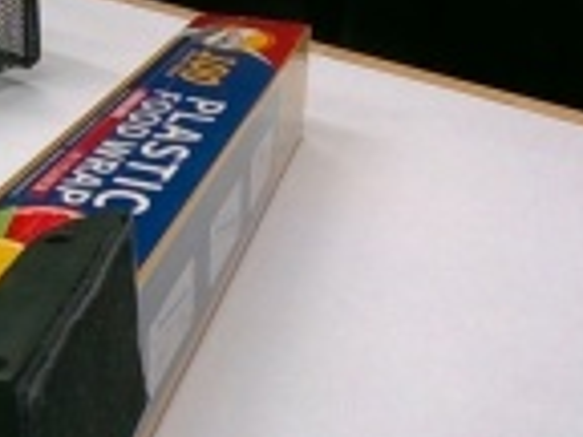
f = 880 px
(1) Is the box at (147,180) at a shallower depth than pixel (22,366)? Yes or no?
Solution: No
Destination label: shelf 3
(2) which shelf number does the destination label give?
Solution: shelf 3
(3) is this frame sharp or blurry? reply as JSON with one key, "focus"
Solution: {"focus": "blurry"}
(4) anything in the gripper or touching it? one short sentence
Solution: A dark shape at lower left, possibly a gripper finger, overlaps the food wrap box, but I can't tell if they're touching.
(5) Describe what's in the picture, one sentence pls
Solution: A long blue and red box of plastic food wrap lies on a white tabletop, with a dark block-like shape in front of it at lower left and part of a black mesh item at the top left.
